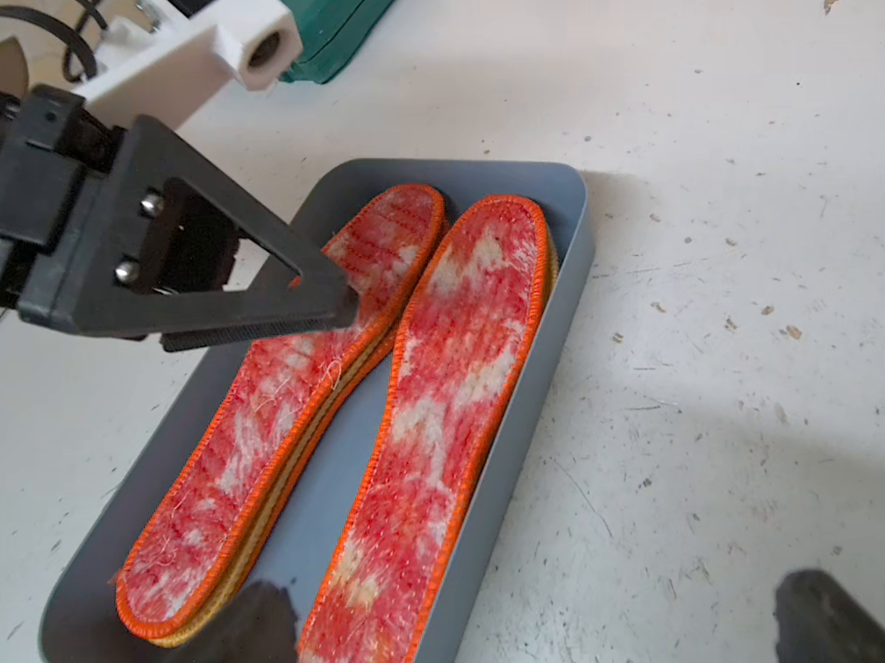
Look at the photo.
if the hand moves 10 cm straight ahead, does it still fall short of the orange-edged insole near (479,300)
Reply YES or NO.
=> YES.
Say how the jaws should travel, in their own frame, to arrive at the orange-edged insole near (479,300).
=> 2.4 cm to the left, 4.8 cm down and 19.0 cm forward.
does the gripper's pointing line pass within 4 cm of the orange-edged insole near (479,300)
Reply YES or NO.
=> NO.
